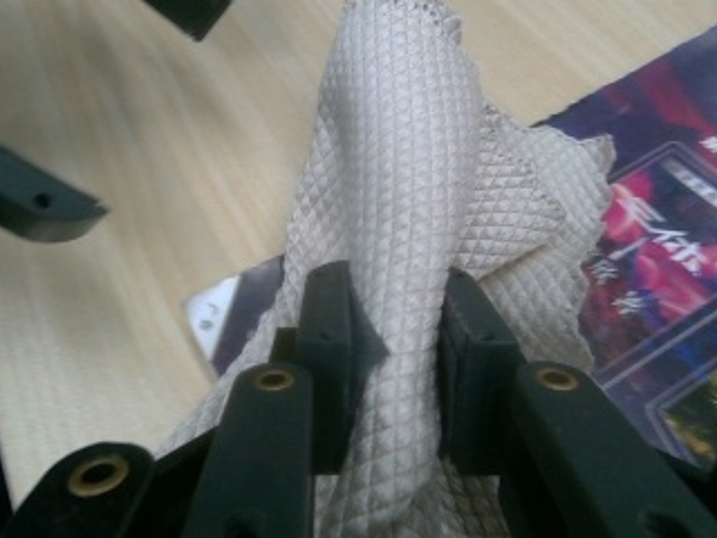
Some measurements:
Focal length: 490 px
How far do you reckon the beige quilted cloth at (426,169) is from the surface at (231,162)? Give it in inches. approx 3.2 in
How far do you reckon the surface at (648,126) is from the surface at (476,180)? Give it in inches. approx 2.8 in
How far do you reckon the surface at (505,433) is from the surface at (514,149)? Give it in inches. approx 2.6 in
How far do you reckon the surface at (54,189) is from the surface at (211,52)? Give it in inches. approx 3.7 in
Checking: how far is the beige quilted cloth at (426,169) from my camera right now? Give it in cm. Around 8.1 cm.
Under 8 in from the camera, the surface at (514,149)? Yes.
